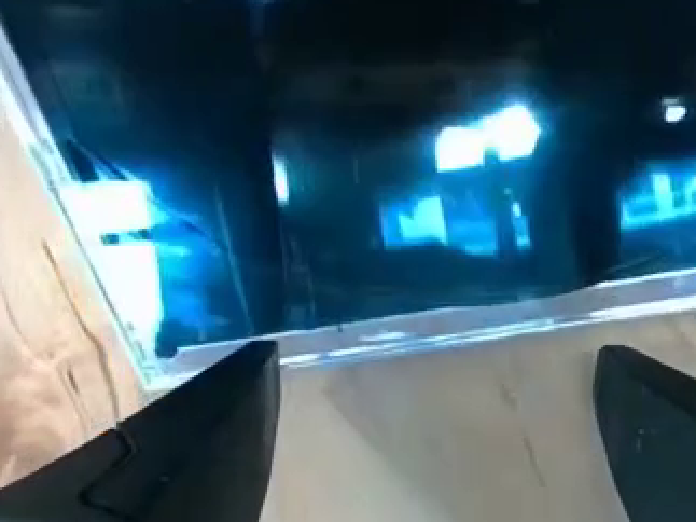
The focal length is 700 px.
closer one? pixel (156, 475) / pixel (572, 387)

Pixel (156, 475)

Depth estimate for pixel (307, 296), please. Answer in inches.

4.5 inches

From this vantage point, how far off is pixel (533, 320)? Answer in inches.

4.2 inches

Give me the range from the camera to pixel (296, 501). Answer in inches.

4.2 inches

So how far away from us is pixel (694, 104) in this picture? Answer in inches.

4.3 inches

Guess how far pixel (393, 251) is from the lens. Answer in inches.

4.5 inches

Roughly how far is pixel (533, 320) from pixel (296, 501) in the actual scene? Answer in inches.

1.8 inches

